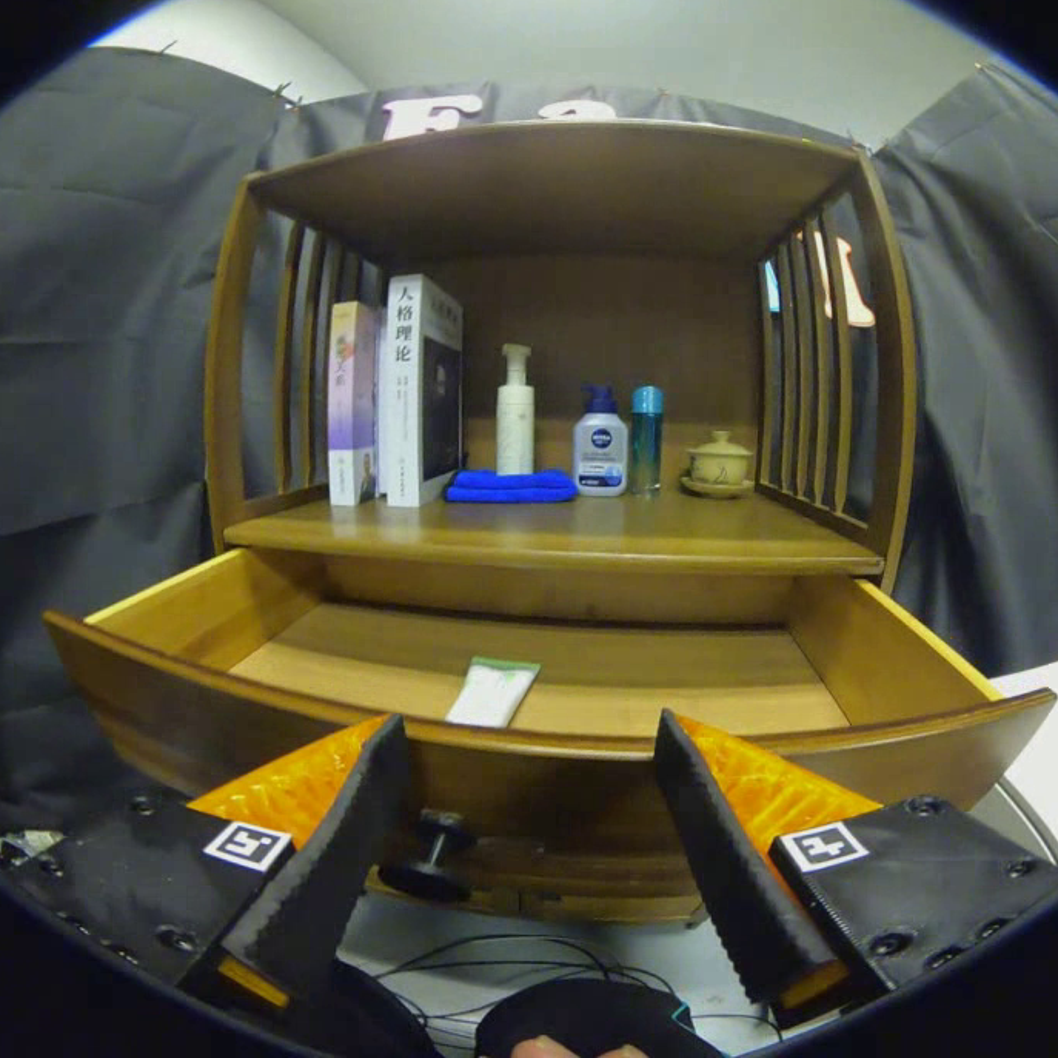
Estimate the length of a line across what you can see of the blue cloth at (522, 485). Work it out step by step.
True span ≈ 12.9 cm
Edge pixels: (448, 485), (575, 485)
Span in the image = 575 - 448 = 127 px
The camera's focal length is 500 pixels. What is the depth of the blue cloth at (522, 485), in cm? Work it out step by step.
Distance from the camera = focal length × true span / span in the image = 500 × 12.9 / 127 = 50.8 cm
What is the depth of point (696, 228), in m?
0.476
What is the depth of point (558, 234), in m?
0.528
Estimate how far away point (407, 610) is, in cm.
48.6
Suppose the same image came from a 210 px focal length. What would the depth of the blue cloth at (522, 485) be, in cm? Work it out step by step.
Distance from the camera = focal length × true span / span in the image = 210 × 12.9 / 127 = 21.3 cm
